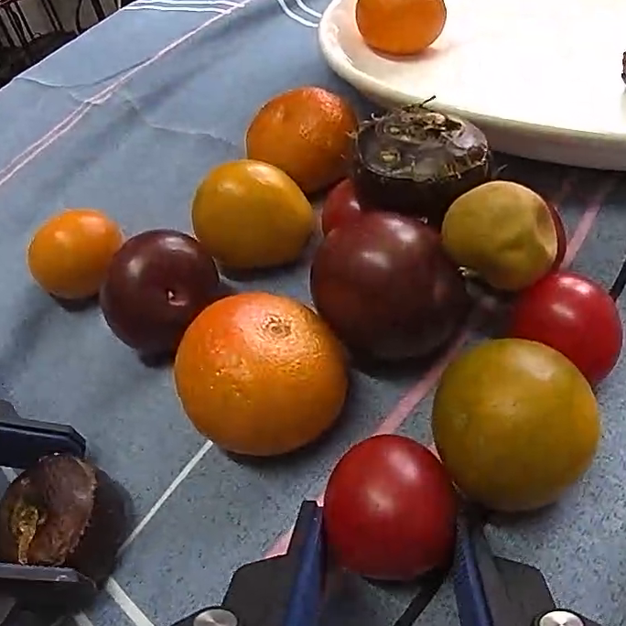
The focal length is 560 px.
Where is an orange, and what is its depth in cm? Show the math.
Pixel: (256, 366)
Edges: (174, 373), (347, 373)
Size in the image = 347 - 174 = 173 px
True size ~ 4.3 cm
Distance = focal length * true size / size in the image = 560 * 4.3 / 173 = 13.9 cm
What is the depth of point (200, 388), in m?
0.13
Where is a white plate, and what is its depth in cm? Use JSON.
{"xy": [541, 23], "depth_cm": 26.8}
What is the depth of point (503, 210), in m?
0.13
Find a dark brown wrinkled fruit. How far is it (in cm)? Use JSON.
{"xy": [63, 514], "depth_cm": 12.2}
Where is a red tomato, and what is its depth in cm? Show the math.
Pixel: (388, 494)
Edges: (389, 435), (389, 580)
Size in the image = 580 - 435 = 145 px
True size ~ 3.1 cm
Distance = focal length * true size / size in the image = 560 * 3.1 / 145 = 12.0 cm
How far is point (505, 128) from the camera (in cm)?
16.5
